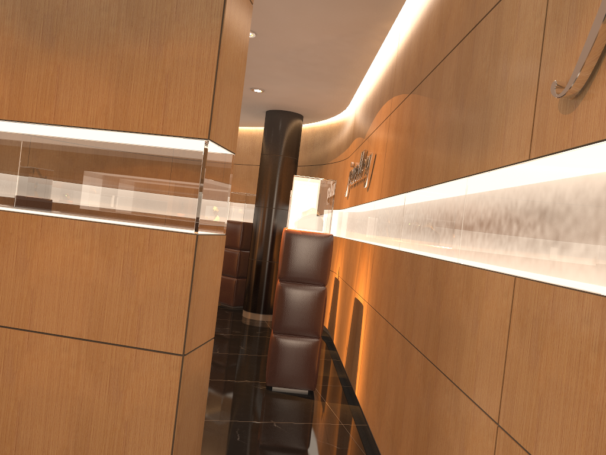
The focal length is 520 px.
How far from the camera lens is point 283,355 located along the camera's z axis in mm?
4832

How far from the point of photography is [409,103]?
384 centimetres

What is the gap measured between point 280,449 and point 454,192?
2167 mm

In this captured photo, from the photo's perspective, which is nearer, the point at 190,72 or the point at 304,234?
the point at 190,72

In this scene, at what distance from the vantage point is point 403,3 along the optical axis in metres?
4.00

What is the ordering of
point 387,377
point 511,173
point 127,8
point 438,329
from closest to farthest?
point 511,173
point 127,8
point 438,329
point 387,377

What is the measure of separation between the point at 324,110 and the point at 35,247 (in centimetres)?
606

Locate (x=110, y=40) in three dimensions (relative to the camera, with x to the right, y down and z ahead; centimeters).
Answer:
(-84, -82, 229)

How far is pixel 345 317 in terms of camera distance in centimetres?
589

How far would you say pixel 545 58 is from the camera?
5.81 feet

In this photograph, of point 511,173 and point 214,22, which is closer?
point 511,173

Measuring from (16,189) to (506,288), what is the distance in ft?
6.89

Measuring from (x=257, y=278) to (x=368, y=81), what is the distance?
3546 millimetres

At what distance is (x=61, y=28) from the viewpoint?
7.63 feet

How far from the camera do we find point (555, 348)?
59.1 inches

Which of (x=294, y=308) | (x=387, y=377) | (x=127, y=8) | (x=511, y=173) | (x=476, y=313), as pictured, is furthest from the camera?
(x=294, y=308)

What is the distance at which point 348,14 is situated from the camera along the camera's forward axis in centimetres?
432

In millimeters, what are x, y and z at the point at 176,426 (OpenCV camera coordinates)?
(-539, 843, 2229)

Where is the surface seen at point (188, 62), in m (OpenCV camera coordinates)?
(-0.49, -0.70, 2.24)

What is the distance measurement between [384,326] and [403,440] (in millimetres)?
983

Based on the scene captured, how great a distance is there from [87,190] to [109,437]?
42.2 inches

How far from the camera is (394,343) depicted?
3.45m

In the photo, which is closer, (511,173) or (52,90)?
(511,173)
